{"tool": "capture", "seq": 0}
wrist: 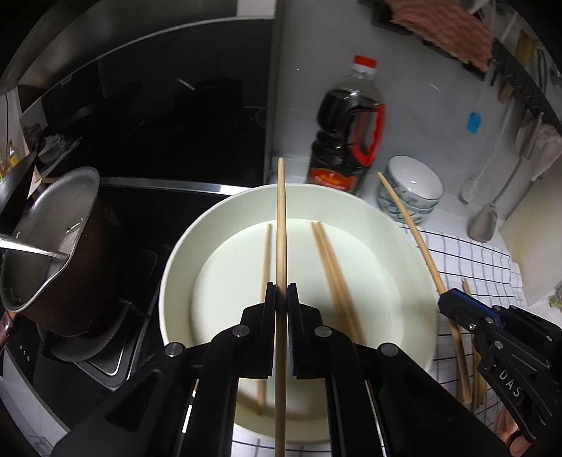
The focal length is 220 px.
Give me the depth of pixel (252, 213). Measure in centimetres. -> 29.1cm.
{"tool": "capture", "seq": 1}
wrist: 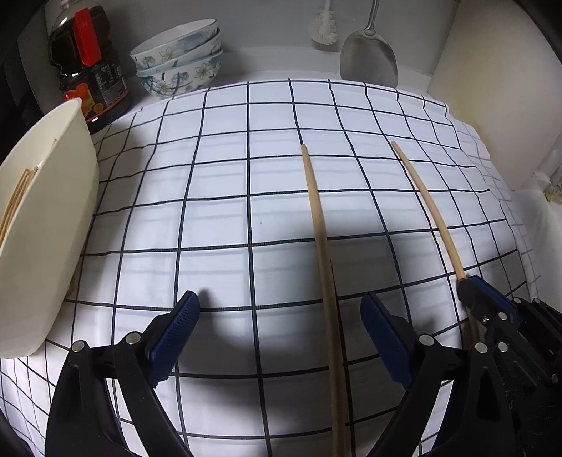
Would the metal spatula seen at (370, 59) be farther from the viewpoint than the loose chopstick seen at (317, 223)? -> Yes.
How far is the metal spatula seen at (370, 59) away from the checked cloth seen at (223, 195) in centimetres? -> 26.3cm.
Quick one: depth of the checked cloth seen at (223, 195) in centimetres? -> 15.5cm.
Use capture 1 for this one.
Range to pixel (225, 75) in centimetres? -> 28.2cm.
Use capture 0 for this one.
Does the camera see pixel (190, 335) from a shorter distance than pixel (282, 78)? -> Yes.
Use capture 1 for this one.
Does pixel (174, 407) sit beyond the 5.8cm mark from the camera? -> Yes.
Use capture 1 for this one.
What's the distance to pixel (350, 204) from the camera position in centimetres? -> 15.6cm.
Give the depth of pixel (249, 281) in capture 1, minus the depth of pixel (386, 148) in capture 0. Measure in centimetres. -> -23.9cm.
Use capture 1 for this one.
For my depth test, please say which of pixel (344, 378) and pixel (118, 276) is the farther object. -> Pixel (118, 276).
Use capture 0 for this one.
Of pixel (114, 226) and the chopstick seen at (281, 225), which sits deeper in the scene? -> Pixel (114, 226).
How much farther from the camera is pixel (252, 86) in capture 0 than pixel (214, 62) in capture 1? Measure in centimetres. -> 3.8cm.
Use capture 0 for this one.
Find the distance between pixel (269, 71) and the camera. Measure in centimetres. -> 22.4cm.
